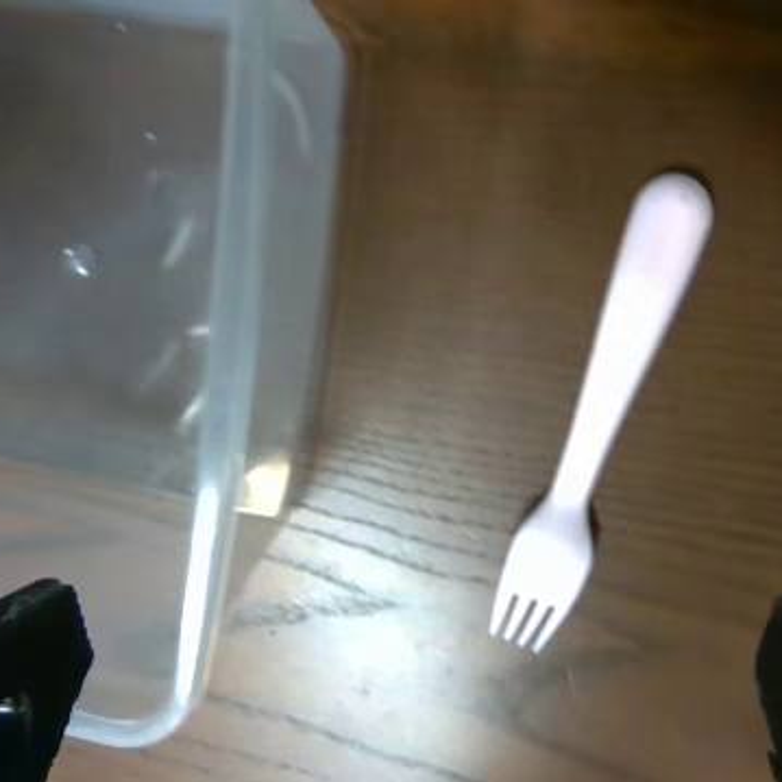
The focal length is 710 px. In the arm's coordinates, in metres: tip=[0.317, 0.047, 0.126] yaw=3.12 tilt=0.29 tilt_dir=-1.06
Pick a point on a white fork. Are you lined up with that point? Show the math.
White fork: pixel (671, 210)
Where the gripper would land: (477, 422)
Gap right in the image ~ 0.054 m
Gap up in the image ~ 0.066 m
Image right, in the arm's axes = (cos(yaw), sin(yaw)) = (cos(3.12), sin(3.12)) = (-1.000, 0.022)
Image up, in the arm's axes = (-sin(yaw), cos(yaw)) = (-0.022, -1.000)
Move = gap right * image right + gap up * image up = 0.054 * (-1.000, 0.022) + 0.066 * (-0.022, -1.000) = (-0.055, -0.065) m
New position = tip + move = (0.317, 0.047) + (-0.055, -0.065) = (0.262, -0.018) m
Distance to move = sqrt((-0.055)**2 + (-0.065)**2) = 0.085 m
Lined up (within 0.02 m)? 0.085 >= 0.02, so no
